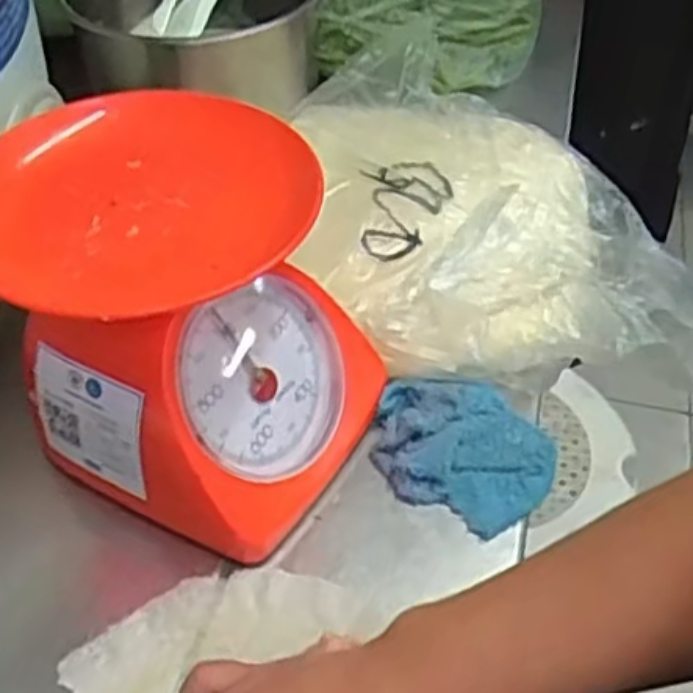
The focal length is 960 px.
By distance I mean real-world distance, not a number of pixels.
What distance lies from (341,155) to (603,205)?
194mm

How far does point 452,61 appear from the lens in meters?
0.799

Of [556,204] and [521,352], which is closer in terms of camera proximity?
[521,352]

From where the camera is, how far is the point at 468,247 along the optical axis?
1.979ft

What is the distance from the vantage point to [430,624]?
1.271ft

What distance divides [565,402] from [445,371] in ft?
1.745

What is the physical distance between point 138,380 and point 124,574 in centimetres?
10.8

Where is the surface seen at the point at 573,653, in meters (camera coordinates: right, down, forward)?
(0.084, 0.113, 0.358)

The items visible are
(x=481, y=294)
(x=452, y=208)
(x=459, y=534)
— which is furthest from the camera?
(x=452, y=208)

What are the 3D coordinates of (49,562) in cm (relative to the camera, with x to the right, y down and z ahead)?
(-15.2, 11.0, 51.7)

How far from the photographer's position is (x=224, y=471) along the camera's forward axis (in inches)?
18.81

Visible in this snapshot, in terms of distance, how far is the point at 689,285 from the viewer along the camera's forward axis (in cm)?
63.7

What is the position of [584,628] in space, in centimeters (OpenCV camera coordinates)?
(8.8, 10.3, 35.6)

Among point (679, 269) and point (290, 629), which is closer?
point (290, 629)

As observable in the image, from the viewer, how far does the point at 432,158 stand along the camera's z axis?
0.664 metres

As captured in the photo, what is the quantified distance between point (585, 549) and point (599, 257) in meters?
0.319

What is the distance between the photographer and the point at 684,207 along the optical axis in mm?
2075

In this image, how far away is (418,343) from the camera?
545mm

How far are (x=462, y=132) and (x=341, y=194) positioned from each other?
0.352 ft

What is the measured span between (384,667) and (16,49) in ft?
1.280

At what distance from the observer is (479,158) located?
26.34 inches

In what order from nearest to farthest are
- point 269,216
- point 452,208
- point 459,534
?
point 269,216 → point 459,534 → point 452,208

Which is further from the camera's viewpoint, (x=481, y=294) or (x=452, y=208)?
(x=452, y=208)
